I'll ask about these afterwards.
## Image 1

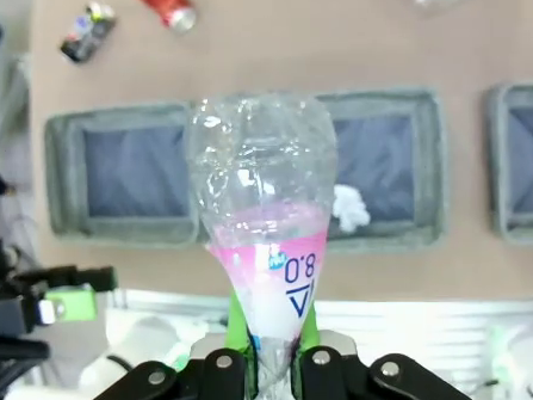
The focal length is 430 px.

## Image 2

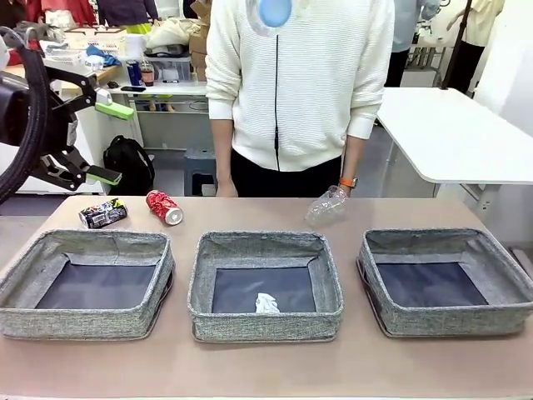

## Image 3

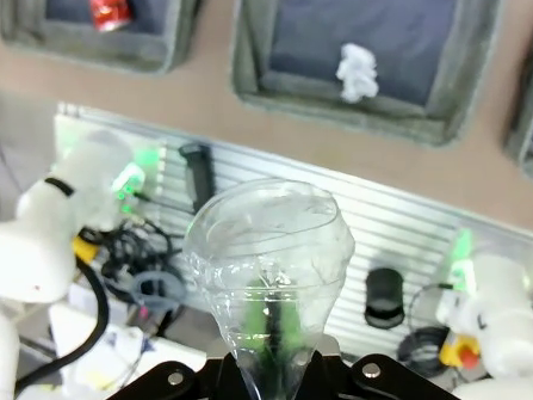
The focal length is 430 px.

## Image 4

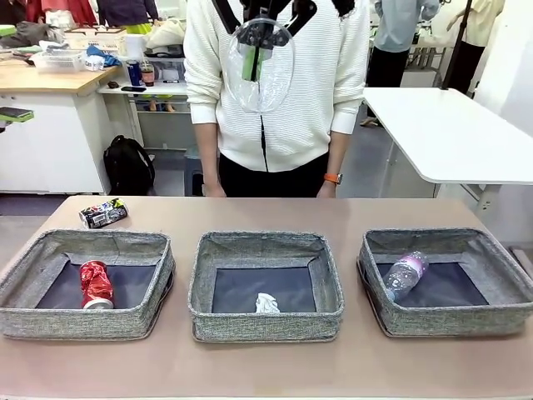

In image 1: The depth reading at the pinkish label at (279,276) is 11.0 cm.
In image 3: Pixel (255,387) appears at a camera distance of 10.0 cm.
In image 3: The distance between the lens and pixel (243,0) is 45.3 cm.
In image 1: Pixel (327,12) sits 63.5 cm from the camera.
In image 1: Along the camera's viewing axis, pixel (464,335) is 78.7 cm out.
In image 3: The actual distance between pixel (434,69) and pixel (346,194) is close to 32.7 cm.
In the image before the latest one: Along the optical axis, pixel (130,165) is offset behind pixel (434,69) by 31.7 cm.
